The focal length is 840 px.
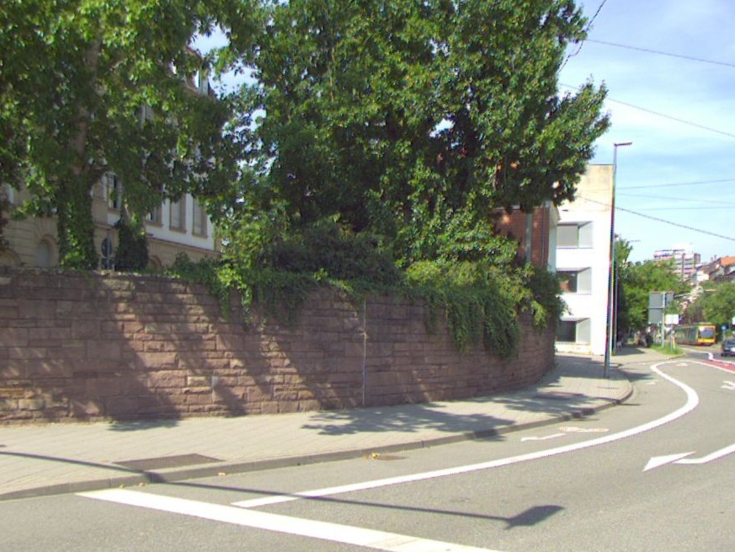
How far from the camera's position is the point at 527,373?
25.1 meters

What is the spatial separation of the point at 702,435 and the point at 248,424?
758 centimetres

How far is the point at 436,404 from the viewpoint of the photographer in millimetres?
18049

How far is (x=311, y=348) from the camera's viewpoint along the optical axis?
1585cm

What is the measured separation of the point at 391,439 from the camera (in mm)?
12333

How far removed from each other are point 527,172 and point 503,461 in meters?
17.7

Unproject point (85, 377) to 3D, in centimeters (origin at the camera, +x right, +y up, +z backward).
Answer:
(-448, -155, -1284)

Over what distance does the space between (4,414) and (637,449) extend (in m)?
9.37

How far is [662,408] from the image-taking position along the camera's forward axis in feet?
66.3

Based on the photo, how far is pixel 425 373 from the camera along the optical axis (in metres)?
18.7

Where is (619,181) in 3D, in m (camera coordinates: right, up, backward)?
(18.15, 6.50, -63.79)

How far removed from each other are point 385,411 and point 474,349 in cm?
515

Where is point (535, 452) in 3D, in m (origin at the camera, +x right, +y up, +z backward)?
(2.37, -2.41, -12.01)

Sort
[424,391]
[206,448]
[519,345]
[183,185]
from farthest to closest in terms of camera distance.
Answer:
[519,345] > [424,391] > [183,185] > [206,448]

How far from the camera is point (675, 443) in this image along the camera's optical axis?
1308cm

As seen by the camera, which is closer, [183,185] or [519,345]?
[183,185]

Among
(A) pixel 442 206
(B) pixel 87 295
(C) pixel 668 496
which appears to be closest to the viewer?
(C) pixel 668 496

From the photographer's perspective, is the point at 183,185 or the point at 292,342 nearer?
the point at 183,185

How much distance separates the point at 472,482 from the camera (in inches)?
365

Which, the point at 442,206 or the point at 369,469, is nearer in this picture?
the point at 369,469

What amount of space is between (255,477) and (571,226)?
58.0 metres

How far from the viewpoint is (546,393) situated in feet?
72.6

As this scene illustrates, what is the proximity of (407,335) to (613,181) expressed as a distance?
162ft
